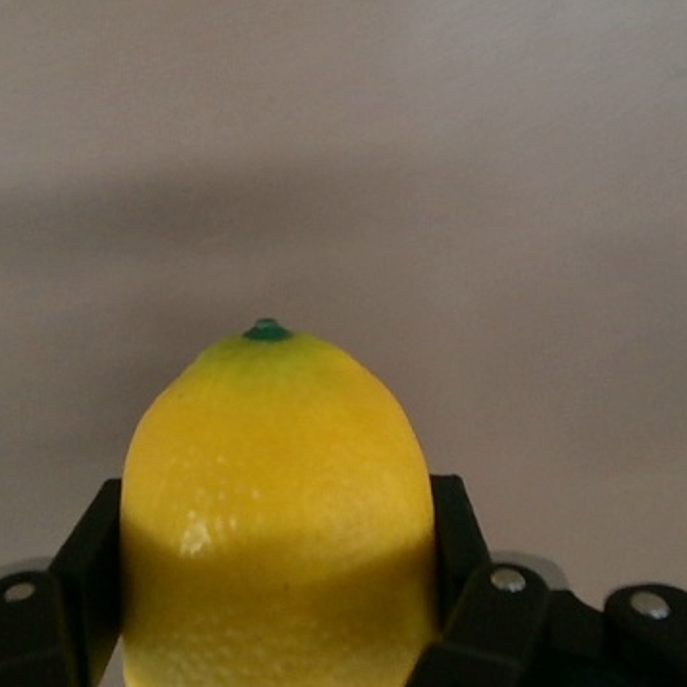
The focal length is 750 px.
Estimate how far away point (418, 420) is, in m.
0.290
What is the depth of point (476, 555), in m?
0.123
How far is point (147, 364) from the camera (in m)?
0.294
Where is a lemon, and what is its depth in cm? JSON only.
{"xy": [278, 508], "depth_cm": 11.9}
